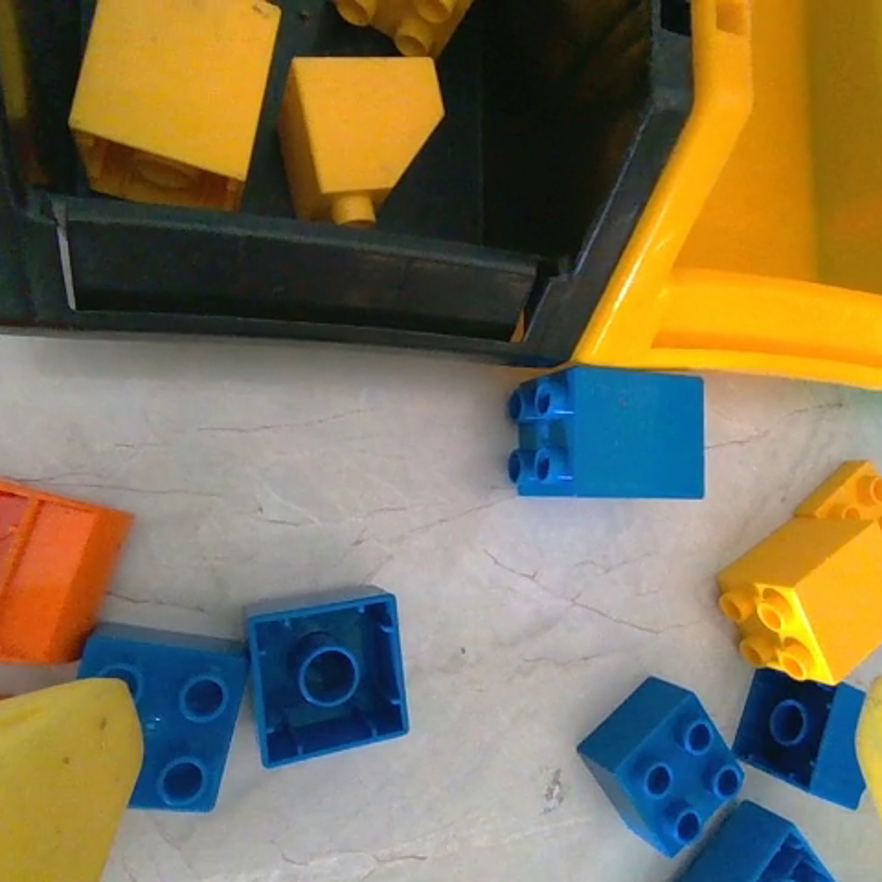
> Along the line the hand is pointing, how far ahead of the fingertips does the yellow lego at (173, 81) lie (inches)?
Roughly 3.4 in.
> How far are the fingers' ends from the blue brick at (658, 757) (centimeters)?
Roughly 11.4 cm.
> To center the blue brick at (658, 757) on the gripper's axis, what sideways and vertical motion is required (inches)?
Right: 1.7 in and down: 3.3 in.
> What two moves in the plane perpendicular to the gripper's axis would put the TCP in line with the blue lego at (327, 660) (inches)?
Left: 1.4 in and down: 1.6 in.
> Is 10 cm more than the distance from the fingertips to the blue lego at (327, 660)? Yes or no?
Yes.
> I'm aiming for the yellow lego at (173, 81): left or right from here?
Left.
